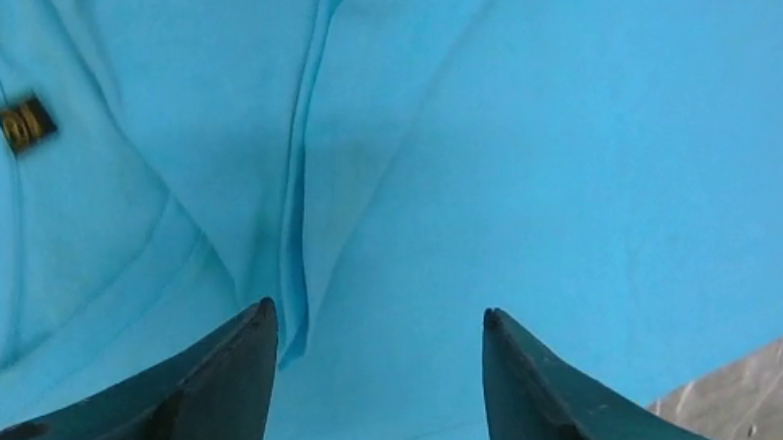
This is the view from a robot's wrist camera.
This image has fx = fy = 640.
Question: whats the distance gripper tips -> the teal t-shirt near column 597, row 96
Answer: approximately 21.7 centimeters

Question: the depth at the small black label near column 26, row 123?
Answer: approximately 21.3 centimeters

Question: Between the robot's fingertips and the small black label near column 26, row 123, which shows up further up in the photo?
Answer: the small black label near column 26, row 123

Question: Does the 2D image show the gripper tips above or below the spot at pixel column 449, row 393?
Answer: above

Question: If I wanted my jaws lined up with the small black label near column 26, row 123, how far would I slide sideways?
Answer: left 12.3 centimeters

